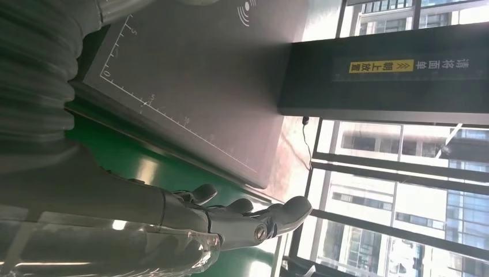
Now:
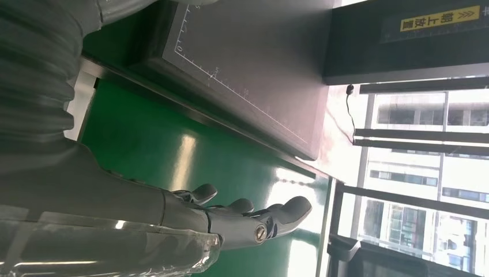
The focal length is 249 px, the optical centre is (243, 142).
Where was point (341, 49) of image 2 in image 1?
[296, 82]
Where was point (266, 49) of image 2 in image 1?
[214, 78]
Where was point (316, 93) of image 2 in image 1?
[269, 122]
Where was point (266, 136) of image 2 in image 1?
[210, 164]
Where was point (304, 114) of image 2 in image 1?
[254, 143]
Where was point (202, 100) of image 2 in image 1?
[134, 126]
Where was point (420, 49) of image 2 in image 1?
[364, 91]
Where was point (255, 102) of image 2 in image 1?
[197, 131]
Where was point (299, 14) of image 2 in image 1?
[254, 45]
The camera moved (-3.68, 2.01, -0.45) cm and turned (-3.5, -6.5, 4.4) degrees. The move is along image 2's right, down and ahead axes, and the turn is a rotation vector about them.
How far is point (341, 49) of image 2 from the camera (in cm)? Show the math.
Same point in image 1: (296, 82)
Lens distortion: small
With the camera's turn undone = (296, 82) rotated by (3.5, 6.5, -4.4) degrees = (322, 58)
Disparity in x = 322 - 341 = -19 px
Pixels from centre = 322 - 243 = 79 px
Depth = (focal length * move right - pixels from centre * move ahead) / disparity = (249 * (-3.68) - 79 * (-0.45)) / (-19) = (-916.32 - (-35.55)) / (-19) = -880.77 / (-19) = 46.4 cm
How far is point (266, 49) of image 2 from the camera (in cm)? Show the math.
Same point in image 1: (214, 78)
Lens distortion: small
With the camera's turn undone = (214, 78) rotated by (3.5, 6.5, -4.4) degrees = (237, 63)
Disparity in x = 237 - 266 = -29 px
Pixels from centre = 237 - 243 = -6 px
Depth = (focal length * move right - pixels from centre * move ahead) / disparity = (249 * (-3.68) - (-6) * (-0.45)) / (-29) = (-916.32 - 2.7) / (-29) = -919.02 / (-29) = 31.7 cm
